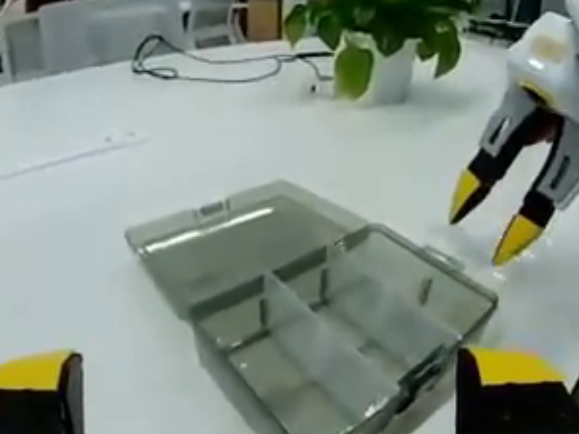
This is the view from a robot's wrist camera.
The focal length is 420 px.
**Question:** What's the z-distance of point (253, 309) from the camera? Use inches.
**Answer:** around 10.4 in

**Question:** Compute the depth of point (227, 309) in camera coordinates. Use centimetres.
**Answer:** around 25.2 cm

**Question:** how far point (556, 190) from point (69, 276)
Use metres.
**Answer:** around 0.385 m

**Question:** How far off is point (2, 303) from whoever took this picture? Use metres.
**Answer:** around 0.268 m

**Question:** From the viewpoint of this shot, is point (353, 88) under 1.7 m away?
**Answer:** yes

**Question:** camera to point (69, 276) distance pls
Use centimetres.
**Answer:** around 30.7 cm

